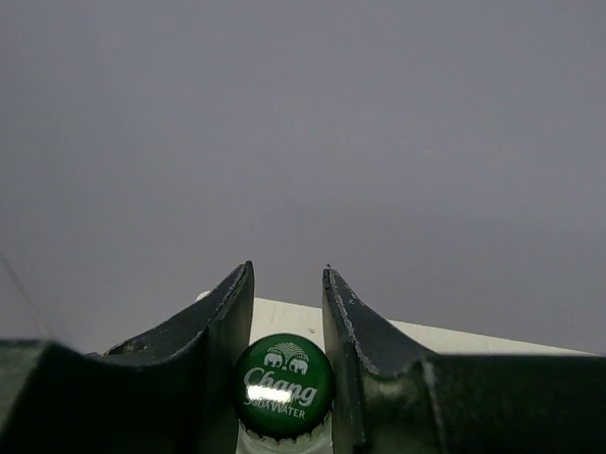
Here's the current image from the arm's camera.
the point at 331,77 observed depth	32 centimeters
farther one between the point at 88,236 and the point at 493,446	the point at 88,236
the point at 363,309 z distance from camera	10 centimeters
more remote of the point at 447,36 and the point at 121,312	the point at 121,312
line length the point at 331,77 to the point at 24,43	26 centimeters
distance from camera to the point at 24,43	34 centimeters
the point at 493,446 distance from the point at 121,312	61 centimeters
